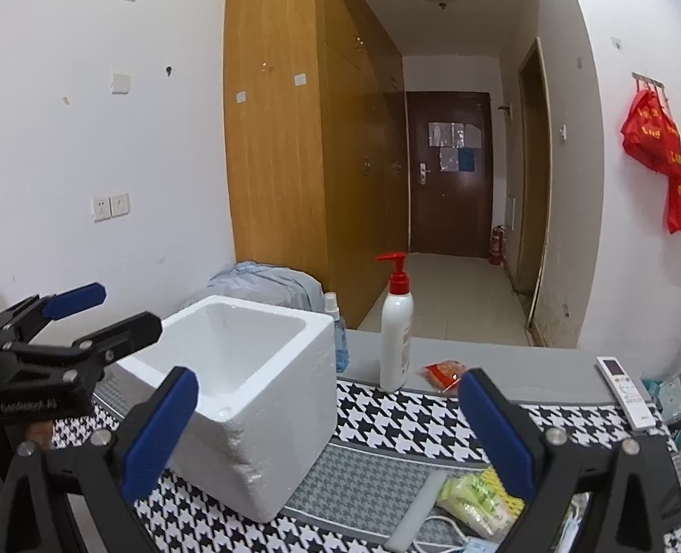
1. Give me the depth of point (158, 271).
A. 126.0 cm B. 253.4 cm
A.
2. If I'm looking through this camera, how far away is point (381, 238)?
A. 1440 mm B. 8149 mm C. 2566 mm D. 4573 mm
C.
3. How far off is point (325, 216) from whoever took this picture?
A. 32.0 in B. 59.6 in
B.
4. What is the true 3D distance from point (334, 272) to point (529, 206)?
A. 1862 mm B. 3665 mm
A.
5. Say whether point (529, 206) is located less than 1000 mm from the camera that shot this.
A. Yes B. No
B.
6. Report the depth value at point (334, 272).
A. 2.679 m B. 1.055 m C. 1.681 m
C.
